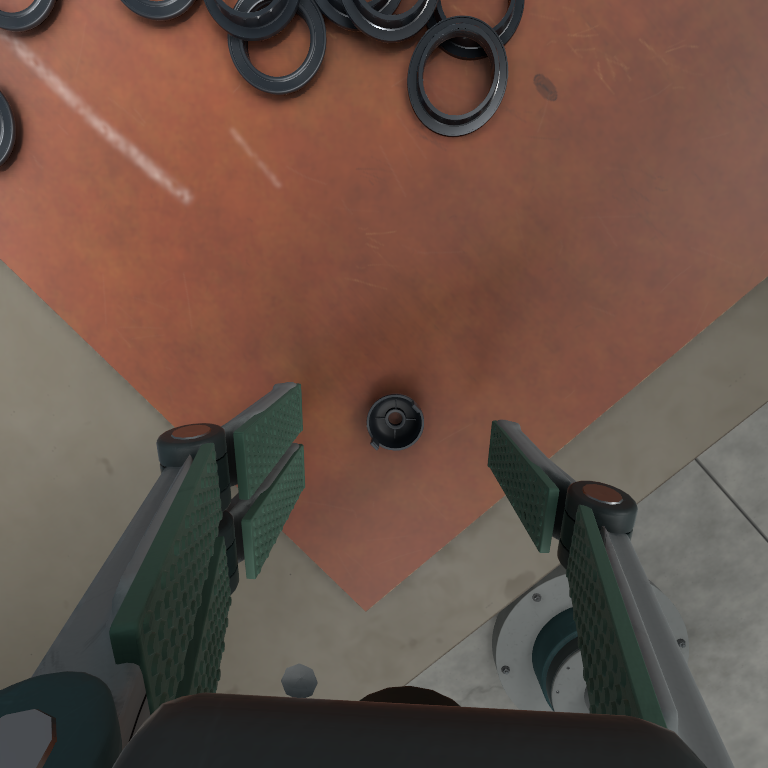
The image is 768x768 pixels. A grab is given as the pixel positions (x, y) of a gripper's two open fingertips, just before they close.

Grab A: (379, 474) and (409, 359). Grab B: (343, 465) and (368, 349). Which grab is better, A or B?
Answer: A

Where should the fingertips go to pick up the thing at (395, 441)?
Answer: [[350, 417], [439, 419]]

